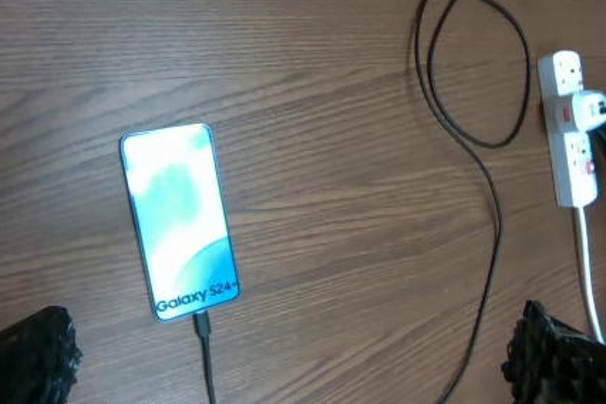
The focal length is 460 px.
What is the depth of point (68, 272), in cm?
35.9
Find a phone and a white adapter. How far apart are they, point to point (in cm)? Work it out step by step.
Phone: at (168, 154), depth ≈ 38.8 cm
White adapter: at (573, 104), depth ≈ 57.3 cm
Gap in the image plane ≈ 45.7 cm
Depth gap = 57.3 - 38.8 = 18.5 cm
Straight-line distance = √(gap in the image plane² + depth gap²) = √(45.7² + 18.5²) = 49.3 cm
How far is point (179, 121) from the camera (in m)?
0.401
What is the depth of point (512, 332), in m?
0.586
